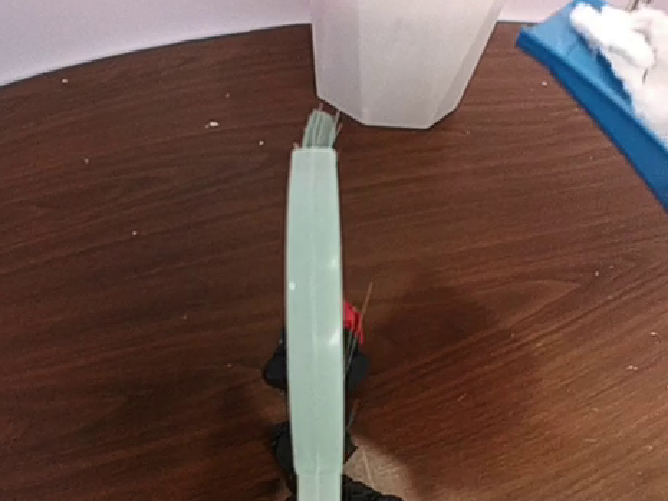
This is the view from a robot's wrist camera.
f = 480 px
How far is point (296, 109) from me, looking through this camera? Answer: 0.466 meters
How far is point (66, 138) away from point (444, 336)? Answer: 0.395 meters
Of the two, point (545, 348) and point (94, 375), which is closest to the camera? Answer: point (94, 375)
